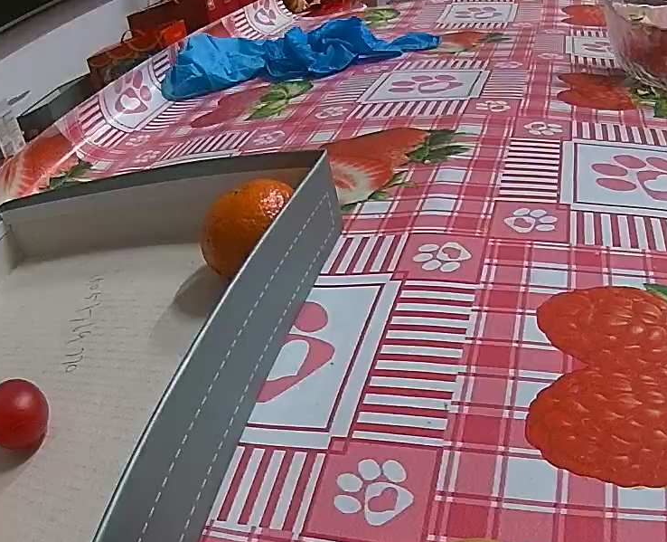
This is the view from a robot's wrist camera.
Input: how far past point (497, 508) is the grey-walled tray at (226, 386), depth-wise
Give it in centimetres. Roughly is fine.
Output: 3 cm.
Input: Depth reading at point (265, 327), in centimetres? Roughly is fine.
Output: Approximately 17 cm.
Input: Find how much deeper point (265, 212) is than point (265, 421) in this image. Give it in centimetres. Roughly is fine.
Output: Around 3 cm, I think.
